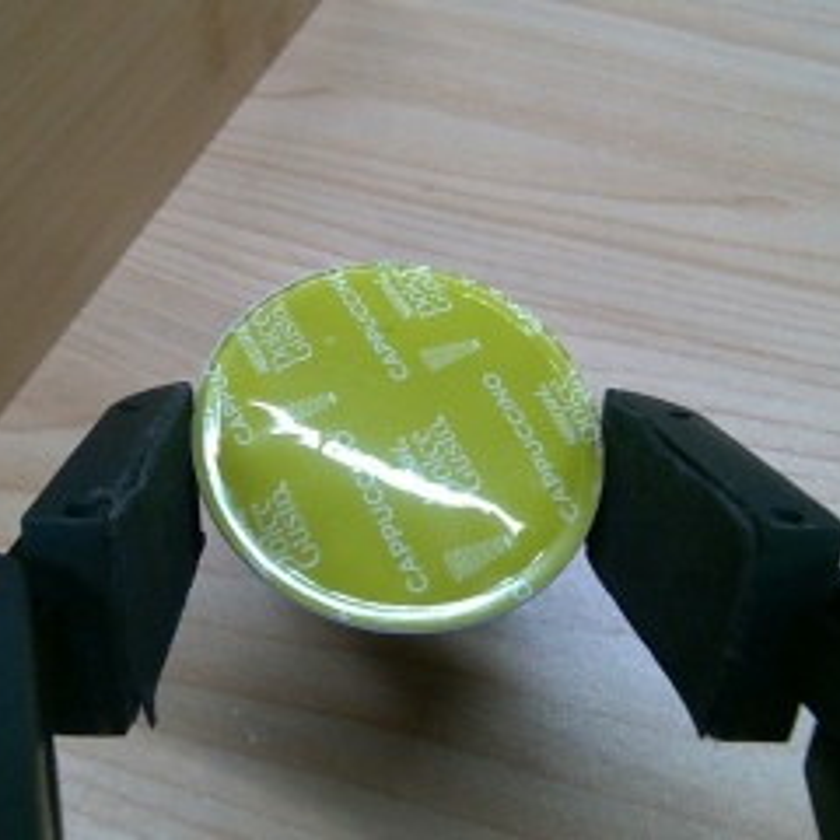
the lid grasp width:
45mm
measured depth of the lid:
84mm
